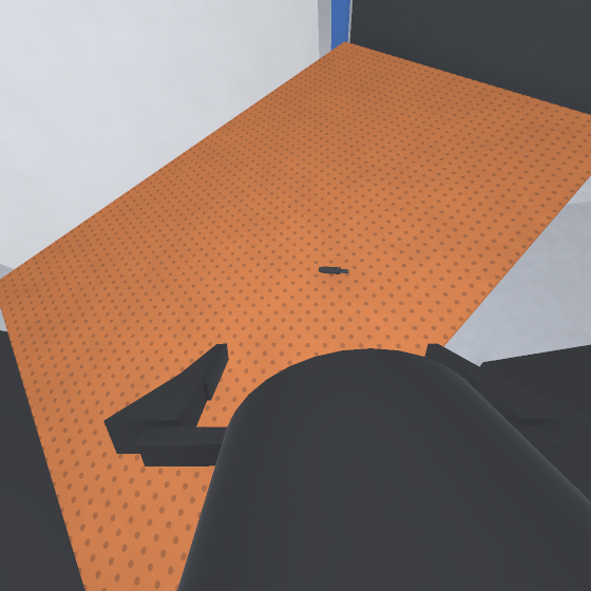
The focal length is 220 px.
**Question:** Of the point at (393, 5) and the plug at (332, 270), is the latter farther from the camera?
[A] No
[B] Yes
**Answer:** [A] No

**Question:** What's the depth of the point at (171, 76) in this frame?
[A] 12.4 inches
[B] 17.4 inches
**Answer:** [B] 17.4 inches

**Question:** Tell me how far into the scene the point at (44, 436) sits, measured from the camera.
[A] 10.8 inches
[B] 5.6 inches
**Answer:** [A] 10.8 inches

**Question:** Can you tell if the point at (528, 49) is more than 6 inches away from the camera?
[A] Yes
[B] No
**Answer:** [A] Yes

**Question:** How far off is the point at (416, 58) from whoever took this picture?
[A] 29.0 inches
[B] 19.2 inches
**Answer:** [B] 19.2 inches

